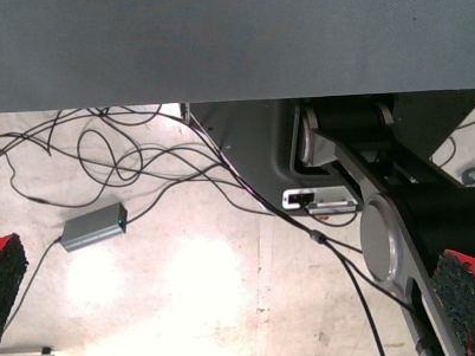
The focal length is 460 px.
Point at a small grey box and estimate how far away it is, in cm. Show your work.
Location: (105, 222)
Edges: (61, 238), (125, 216)
Apparent size = √((125 − 61)² + (238 − 216)²) = 68 px
Physical size ≈ 21.8 cm
Depth = focal length × physical size / apparent size = 460 × 21.8 / 68 = 147.5 cm
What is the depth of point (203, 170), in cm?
140.7
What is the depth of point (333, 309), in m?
1.855
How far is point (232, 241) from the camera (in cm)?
159.3
